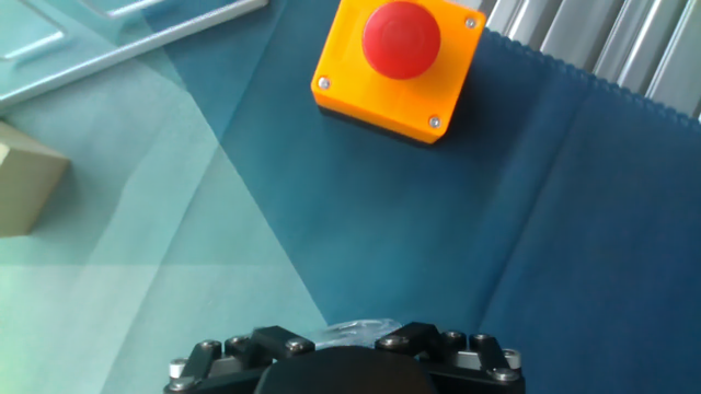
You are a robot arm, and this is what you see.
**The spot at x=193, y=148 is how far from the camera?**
Roughly 33.0 cm from the viewpoint.

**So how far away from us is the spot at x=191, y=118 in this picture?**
It's roughly 33.1 cm from the lens.

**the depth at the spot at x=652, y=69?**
I'd estimate 33.2 cm.

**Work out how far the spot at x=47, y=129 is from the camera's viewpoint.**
That's 33.1 cm.

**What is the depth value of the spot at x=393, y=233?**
I'd say 32.7 cm.

